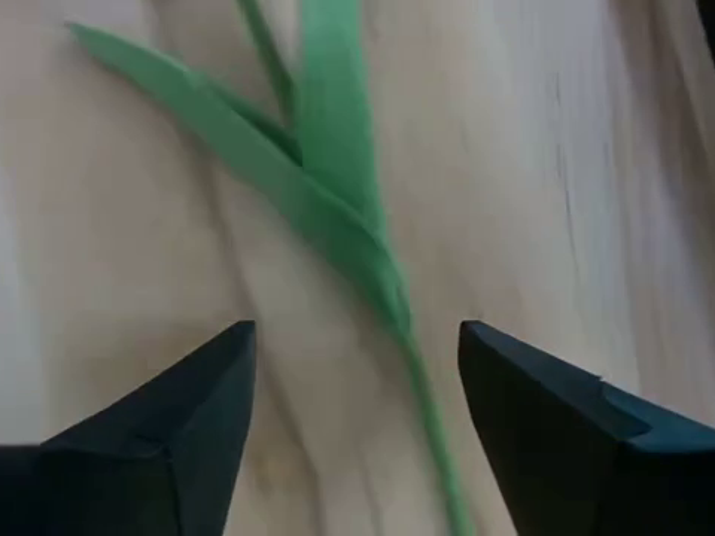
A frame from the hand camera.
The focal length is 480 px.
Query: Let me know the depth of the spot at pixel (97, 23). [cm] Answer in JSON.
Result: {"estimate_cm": 11.8}
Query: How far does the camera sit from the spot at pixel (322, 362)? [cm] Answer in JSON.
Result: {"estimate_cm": 11.9}
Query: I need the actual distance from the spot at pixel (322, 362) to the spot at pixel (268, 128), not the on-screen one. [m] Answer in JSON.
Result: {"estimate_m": 0.058}
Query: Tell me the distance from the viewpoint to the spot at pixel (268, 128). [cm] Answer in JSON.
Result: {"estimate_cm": 11.6}
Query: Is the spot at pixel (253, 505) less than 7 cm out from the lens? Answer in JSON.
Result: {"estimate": false}
